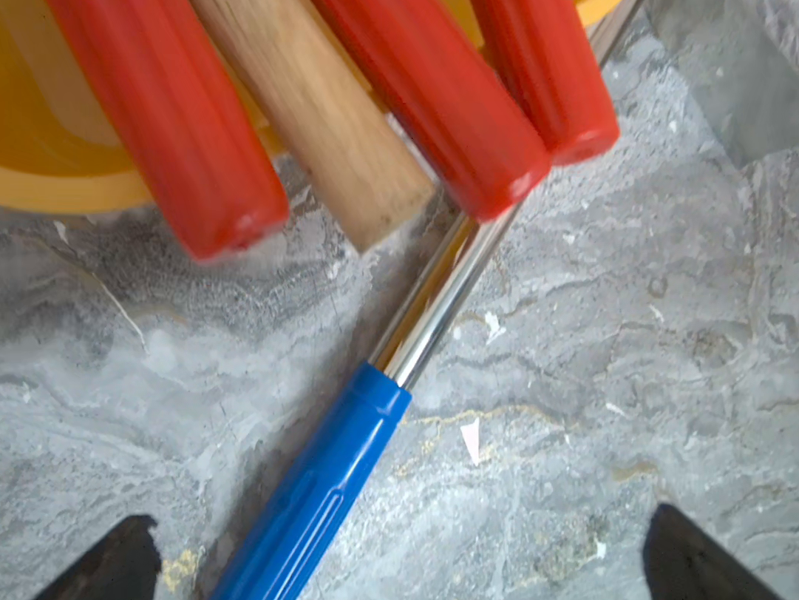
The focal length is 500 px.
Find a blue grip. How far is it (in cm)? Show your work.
Pixel: (276, 559)
Endpoints: (265, 506), (328, 546)
Apparent size = √((328 - 265)² + (546 - 506)²) = 75 px
True size ≈ 2.6 cm
Depth = focal length · true size / apparent size = 500 · 2.6 / 75 = 17.3 cm
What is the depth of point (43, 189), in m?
0.11
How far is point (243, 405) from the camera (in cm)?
19.4
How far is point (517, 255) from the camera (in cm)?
23.9
